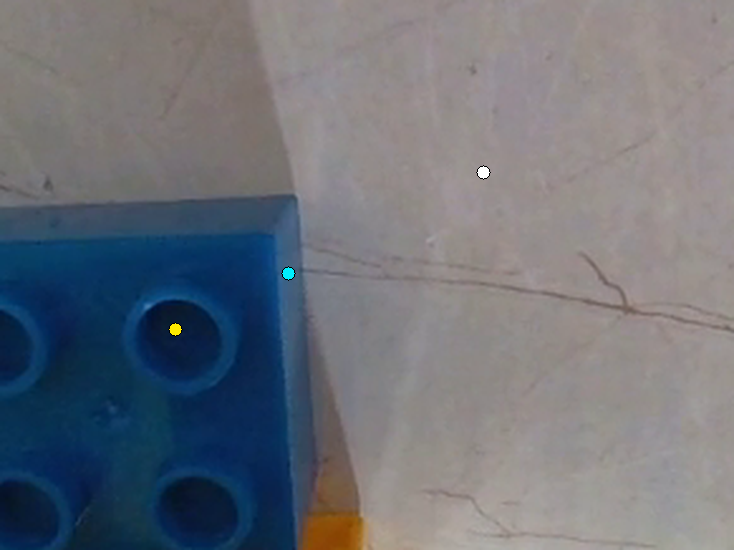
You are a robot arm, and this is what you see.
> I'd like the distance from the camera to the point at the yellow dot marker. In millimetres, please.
85 mm
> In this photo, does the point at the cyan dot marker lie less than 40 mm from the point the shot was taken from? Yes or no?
no
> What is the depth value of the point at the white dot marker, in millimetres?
101 mm
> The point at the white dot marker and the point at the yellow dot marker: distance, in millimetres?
35 mm
